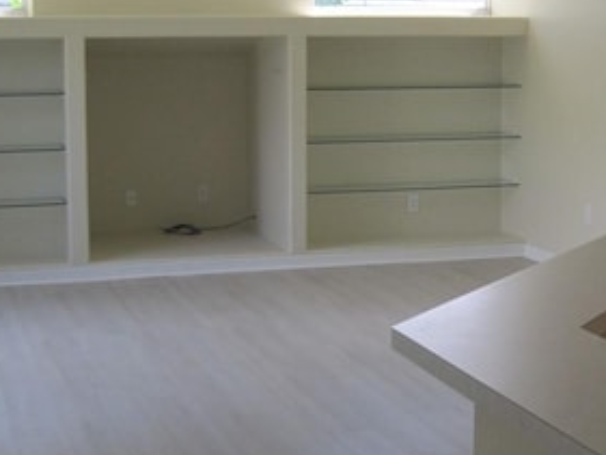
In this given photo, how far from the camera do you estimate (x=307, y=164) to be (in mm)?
8821

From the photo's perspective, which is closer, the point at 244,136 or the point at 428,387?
the point at 428,387

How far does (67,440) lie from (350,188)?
170 inches

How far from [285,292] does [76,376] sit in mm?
1985

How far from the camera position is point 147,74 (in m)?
8.90

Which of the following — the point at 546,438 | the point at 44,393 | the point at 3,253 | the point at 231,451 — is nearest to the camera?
the point at 546,438

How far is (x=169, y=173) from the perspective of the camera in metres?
9.08

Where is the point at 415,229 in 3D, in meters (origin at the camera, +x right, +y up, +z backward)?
(0.78, -0.02, -9.21)

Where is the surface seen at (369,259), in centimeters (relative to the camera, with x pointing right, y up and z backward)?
(43, -21, -856)

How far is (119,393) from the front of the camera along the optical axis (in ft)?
18.5

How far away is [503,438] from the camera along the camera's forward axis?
2.12 metres

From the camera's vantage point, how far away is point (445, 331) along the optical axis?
223 centimetres

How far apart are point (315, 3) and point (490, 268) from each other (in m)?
2.11

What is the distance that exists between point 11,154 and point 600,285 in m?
6.29

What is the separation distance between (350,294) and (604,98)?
6.23ft

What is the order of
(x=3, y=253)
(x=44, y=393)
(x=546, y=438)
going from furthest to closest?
1. (x=3, y=253)
2. (x=44, y=393)
3. (x=546, y=438)

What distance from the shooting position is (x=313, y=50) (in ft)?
29.4

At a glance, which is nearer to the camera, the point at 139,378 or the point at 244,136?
the point at 139,378

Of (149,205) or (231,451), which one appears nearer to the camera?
(231,451)

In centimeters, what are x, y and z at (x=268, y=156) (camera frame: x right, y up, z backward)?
(-22, 47, -876)

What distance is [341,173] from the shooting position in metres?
9.09

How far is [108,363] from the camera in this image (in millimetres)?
6160

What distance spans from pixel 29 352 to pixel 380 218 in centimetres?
338
